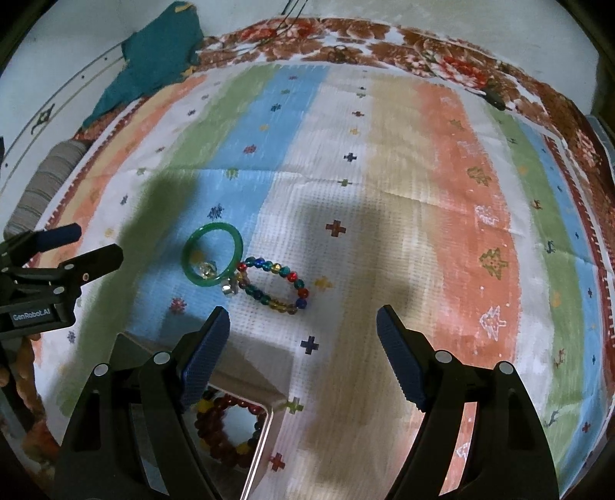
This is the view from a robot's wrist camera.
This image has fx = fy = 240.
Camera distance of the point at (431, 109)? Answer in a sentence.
From the lens, the point at (431, 109) is about 0.340 m away.
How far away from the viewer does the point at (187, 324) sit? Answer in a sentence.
The point at (187, 324) is at a depth of 0.208 m.
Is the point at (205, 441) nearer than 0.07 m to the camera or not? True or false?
False.
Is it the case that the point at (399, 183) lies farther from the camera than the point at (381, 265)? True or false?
True.
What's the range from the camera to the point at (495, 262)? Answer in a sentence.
Seen from the camera, the point at (495, 262) lies at a depth of 0.207 m.
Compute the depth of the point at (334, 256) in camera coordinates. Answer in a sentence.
Looking through the camera, the point at (334, 256) is about 0.225 m away.
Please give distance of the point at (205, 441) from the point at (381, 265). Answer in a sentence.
The point at (381, 265) lies at a distance from the point at (205, 441) of about 0.241 m.
